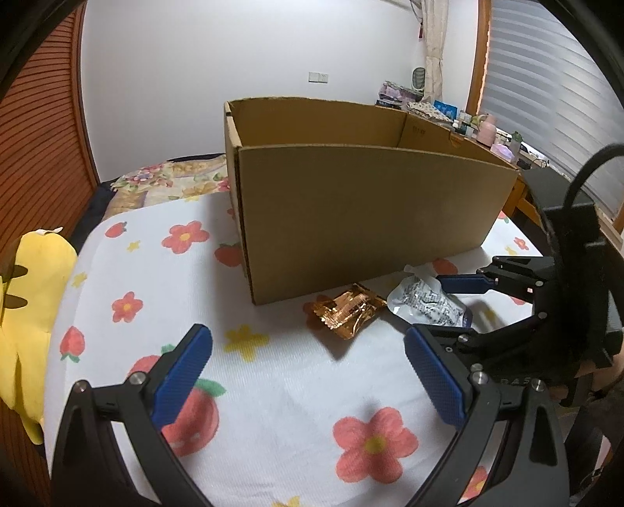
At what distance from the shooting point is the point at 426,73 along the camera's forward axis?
1.38 m

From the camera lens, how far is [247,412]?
121 millimetres

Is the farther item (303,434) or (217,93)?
(217,93)

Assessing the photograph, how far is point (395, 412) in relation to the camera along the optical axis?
0.13 m

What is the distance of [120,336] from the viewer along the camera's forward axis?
0.459ft

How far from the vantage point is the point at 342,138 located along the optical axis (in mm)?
340

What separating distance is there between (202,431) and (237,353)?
6.1 centimetres

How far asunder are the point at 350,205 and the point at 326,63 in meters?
2.06

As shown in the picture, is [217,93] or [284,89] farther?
[284,89]

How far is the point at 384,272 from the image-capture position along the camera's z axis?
0.21 m

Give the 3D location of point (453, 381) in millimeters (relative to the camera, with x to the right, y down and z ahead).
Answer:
(50, 42, 64)

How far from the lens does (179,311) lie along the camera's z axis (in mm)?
168

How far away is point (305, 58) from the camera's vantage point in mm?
1403

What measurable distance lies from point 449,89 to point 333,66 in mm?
1012

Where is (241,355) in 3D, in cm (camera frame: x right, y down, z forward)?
(-4.7, 6.7, 15.0)

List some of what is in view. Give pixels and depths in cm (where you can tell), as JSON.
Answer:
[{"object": "white flowered cover", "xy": [293, 410], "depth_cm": 12.6}, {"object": "cluttered desk", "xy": [449, 113], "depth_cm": 141.4}, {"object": "open cardboard box", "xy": [351, 211], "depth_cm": 14.3}, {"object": "pouch", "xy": [425, 304], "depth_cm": 17.2}, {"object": "orange foil snack", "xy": [345, 312], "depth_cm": 16.2}, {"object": "yellow plush toy", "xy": [27, 308]}]

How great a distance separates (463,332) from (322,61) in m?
2.11
